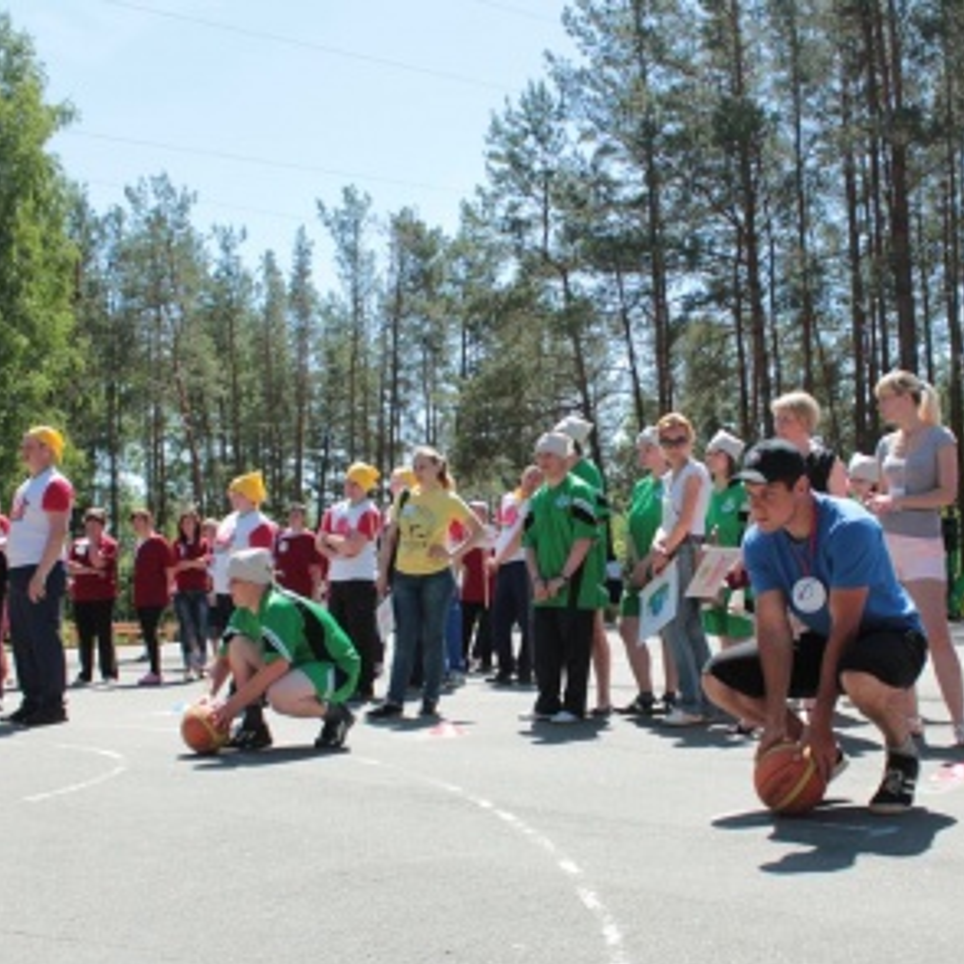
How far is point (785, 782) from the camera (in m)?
6.816
